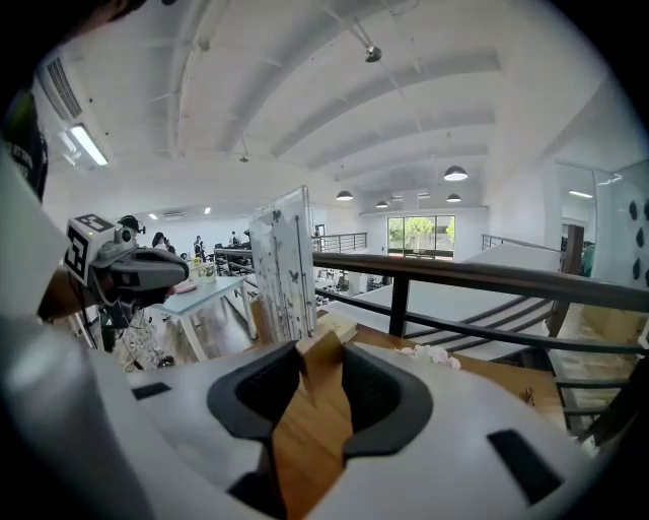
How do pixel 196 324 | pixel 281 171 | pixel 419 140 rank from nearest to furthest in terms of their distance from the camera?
pixel 196 324 < pixel 419 140 < pixel 281 171

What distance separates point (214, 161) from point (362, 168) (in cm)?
469.6

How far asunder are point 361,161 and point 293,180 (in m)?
2.37

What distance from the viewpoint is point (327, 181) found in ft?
17.52

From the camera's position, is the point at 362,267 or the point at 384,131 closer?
the point at 362,267

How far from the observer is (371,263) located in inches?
23.81

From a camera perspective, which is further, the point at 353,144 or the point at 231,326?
the point at 353,144

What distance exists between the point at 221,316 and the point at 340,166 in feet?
17.95

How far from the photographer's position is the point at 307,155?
429.7 centimetres

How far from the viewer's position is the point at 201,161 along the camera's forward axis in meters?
2.97

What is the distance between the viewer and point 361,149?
370.3 cm

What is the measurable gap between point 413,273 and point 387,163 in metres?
5.46

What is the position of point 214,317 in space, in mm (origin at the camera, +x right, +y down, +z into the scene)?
(-1799, 848, 2125)

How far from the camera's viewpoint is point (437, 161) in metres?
3.70

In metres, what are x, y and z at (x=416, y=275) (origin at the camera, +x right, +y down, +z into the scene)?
(0.322, 0.036, 0.494)

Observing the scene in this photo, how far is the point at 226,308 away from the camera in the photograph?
2.42 metres

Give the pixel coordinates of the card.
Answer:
(284, 263)

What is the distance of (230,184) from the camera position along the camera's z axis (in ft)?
11.95
